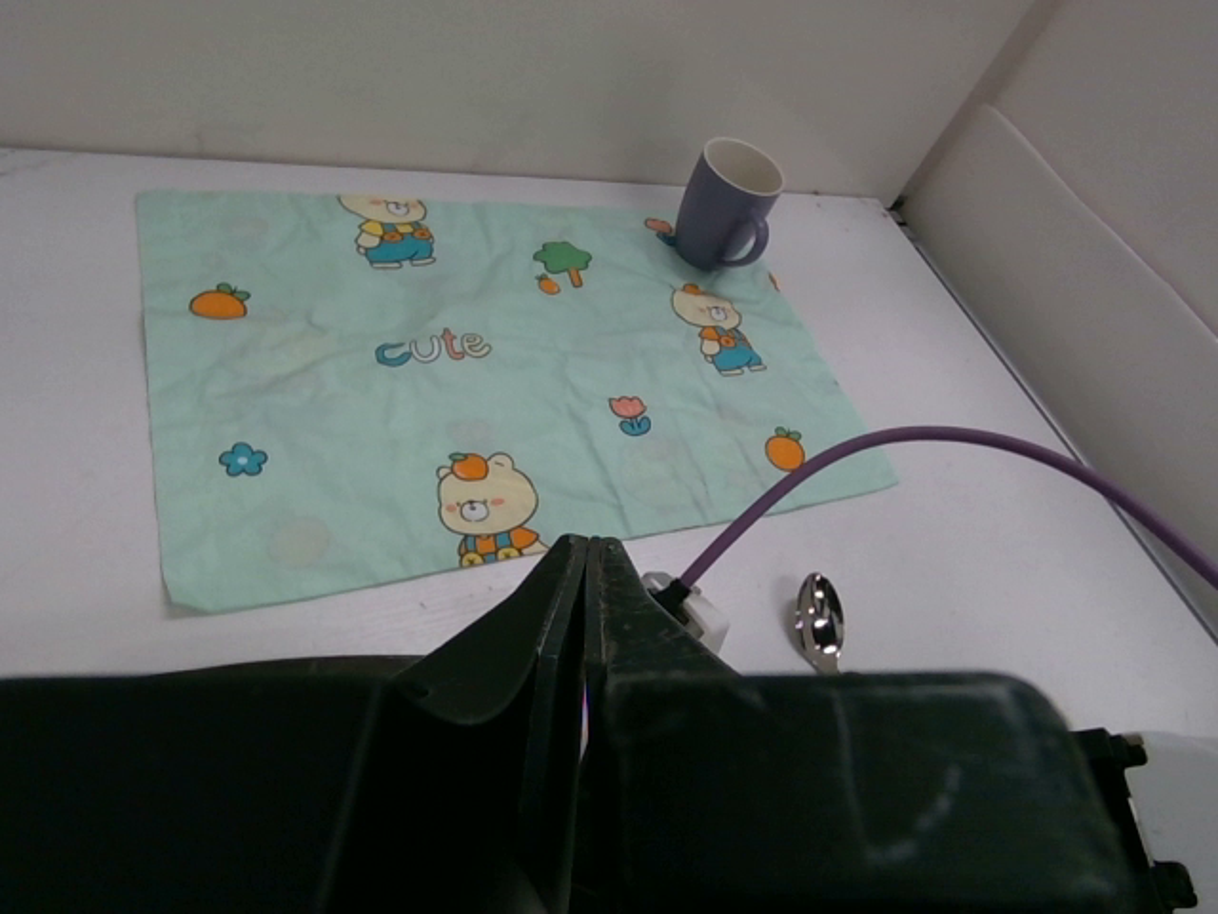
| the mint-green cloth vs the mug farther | mug |
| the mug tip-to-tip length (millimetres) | 119 |
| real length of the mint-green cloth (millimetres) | 547 |
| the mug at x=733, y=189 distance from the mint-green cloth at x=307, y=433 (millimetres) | 410 |
